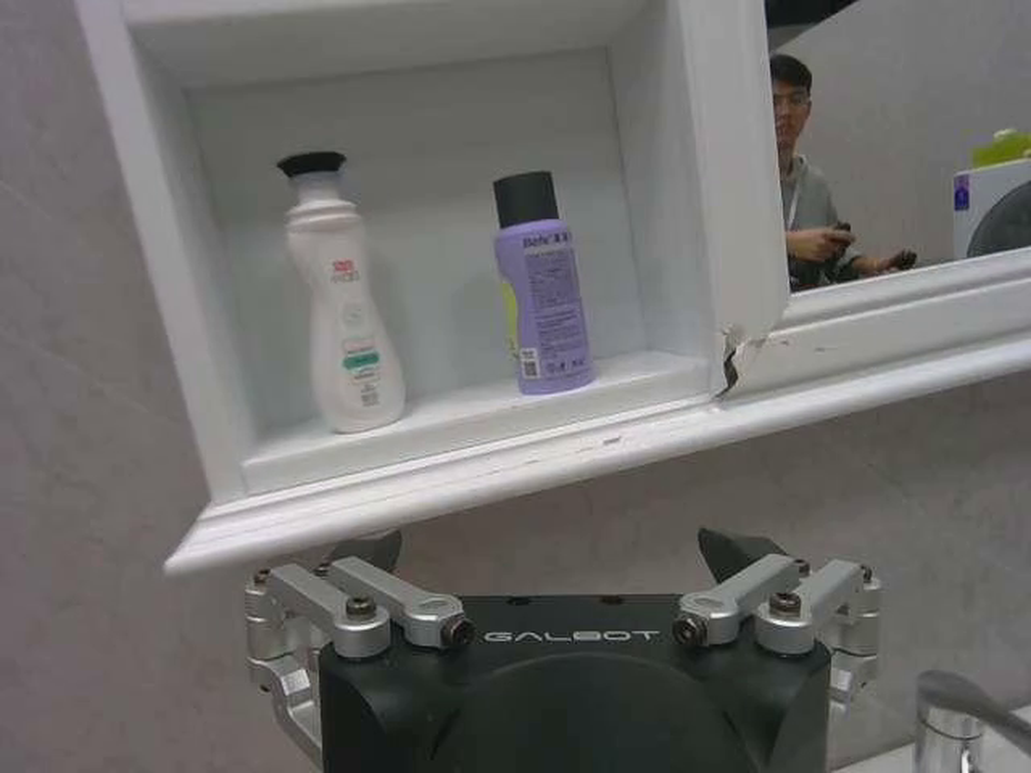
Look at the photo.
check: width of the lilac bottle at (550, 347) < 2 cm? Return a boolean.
False

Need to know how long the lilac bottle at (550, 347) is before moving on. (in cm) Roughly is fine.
12 cm.

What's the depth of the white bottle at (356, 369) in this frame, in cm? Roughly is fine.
34 cm.

